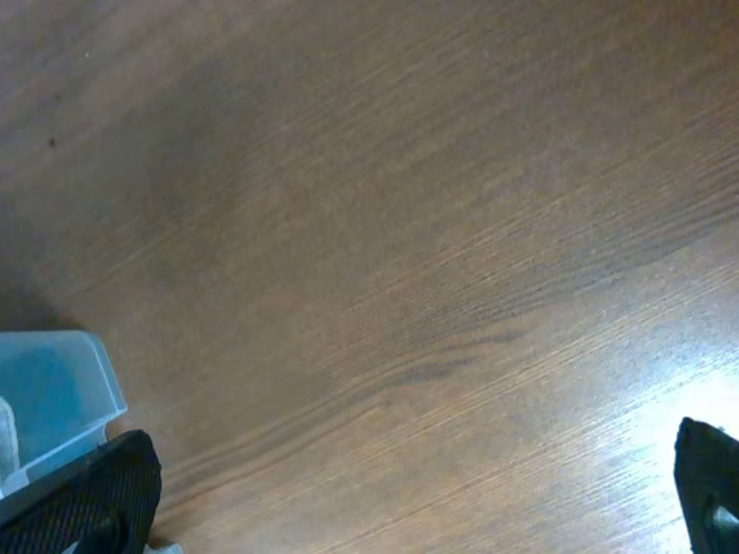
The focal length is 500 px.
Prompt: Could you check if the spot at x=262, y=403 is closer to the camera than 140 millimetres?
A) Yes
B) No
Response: B) No

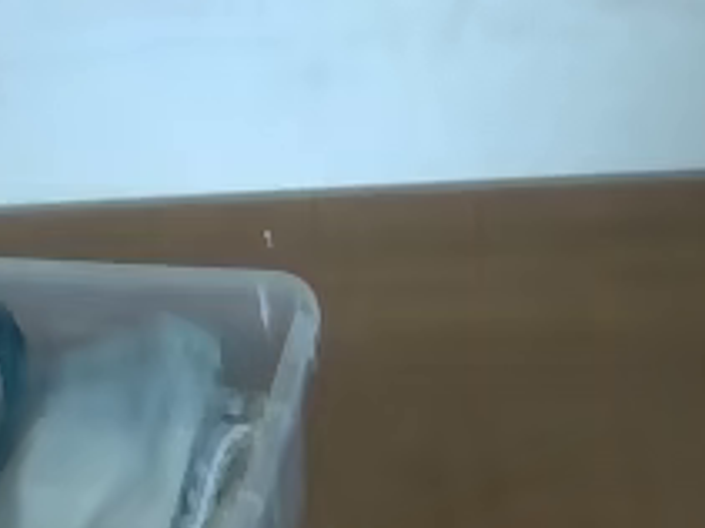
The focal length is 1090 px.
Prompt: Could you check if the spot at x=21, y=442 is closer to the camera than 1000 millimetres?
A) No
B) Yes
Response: B) Yes

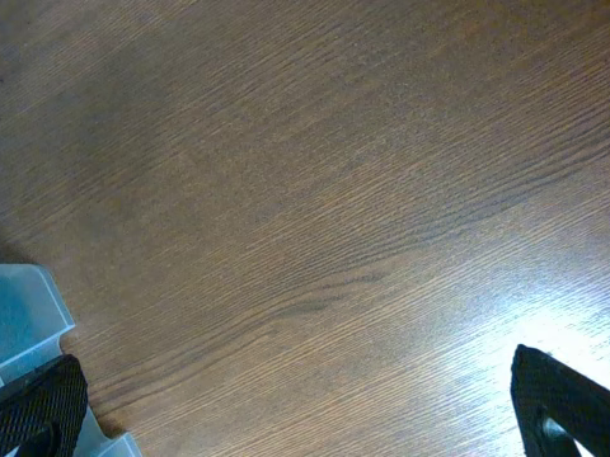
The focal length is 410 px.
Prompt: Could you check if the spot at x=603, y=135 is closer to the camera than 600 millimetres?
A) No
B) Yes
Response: B) Yes

